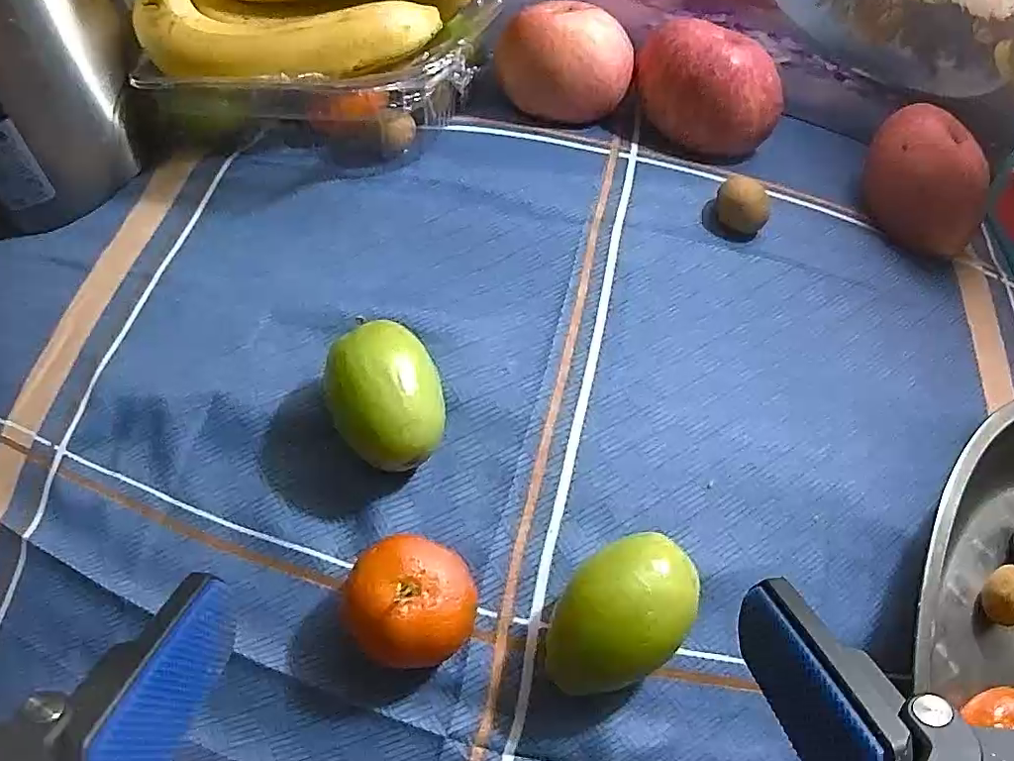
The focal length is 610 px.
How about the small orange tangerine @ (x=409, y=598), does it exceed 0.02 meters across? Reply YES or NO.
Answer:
YES
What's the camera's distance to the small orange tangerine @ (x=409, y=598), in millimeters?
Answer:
about 158 millimeters
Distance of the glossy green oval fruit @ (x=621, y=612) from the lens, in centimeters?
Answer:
about 15.4 centimeters
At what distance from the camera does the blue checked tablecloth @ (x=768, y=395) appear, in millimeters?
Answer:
about 217 millimeters
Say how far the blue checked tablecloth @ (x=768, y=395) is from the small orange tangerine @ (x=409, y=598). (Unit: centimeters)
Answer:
about 15.4 centimeters
